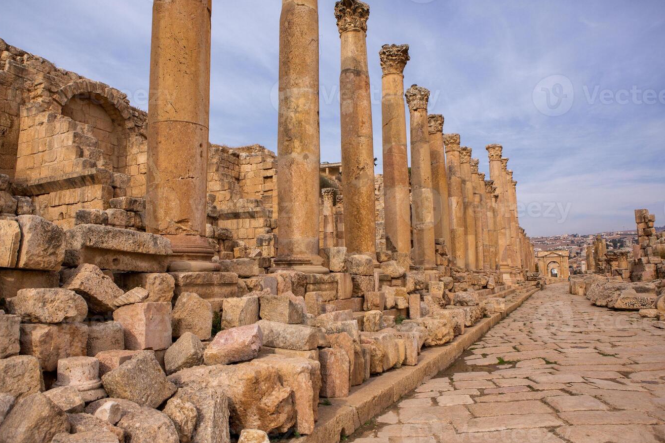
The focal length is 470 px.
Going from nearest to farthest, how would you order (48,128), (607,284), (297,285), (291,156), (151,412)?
(151,412), (297,285), (291,156), (48,128), (607,284)

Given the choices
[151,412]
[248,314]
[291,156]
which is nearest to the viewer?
[151,412]

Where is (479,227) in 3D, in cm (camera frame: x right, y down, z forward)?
(870, 37, 2805)

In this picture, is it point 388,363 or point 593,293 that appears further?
point 593,293

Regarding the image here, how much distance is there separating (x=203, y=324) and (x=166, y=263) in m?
0.89

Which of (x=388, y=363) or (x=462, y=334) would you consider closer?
(x=388, y=363)

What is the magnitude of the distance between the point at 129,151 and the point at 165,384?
15.3m

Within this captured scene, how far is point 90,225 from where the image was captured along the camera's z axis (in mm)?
4261

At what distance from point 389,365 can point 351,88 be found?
8.41 metres

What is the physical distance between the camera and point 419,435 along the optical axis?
403cm

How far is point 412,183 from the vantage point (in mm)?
19330

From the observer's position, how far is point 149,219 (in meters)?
5.80

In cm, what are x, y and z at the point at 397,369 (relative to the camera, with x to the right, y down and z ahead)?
(82, 188, 599)

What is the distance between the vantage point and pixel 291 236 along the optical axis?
8488mm

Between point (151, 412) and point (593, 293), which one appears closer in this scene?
point (151, 412)

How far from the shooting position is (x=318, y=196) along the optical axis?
8718mm

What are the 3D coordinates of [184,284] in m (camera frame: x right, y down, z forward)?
(-1.58, 0.67, 4.98)

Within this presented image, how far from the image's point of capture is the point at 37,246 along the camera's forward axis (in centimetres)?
337

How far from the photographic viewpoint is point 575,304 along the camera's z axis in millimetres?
18327

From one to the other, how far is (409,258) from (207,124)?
32.9 ft

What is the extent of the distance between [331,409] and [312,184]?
17.1 ft

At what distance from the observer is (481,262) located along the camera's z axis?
27.2 m

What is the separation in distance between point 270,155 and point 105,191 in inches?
399
